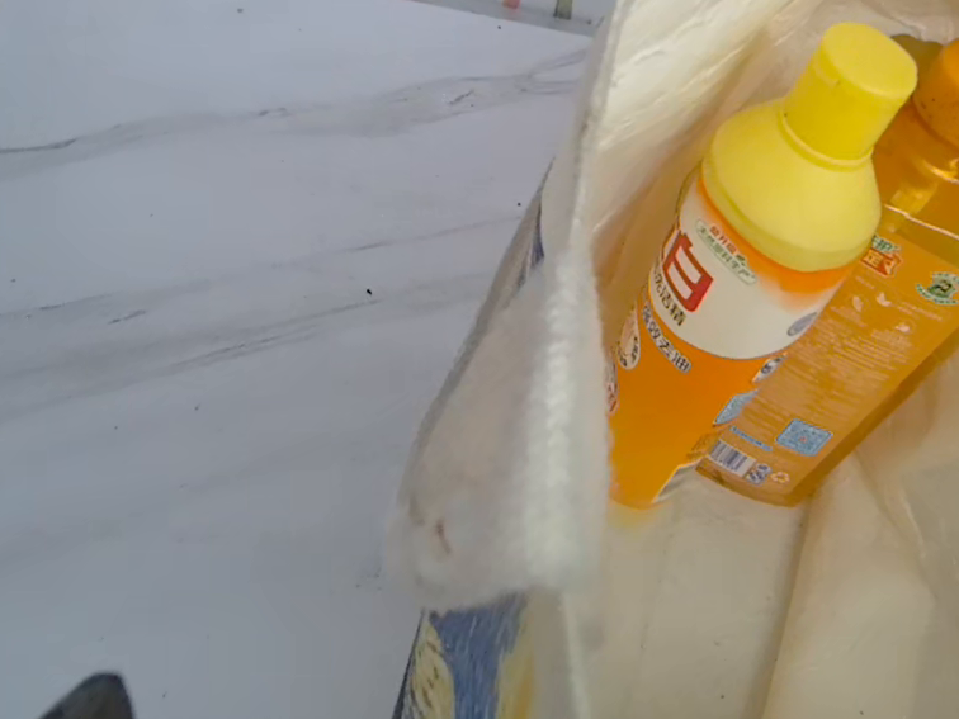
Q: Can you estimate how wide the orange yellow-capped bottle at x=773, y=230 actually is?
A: 5.0 centimeters
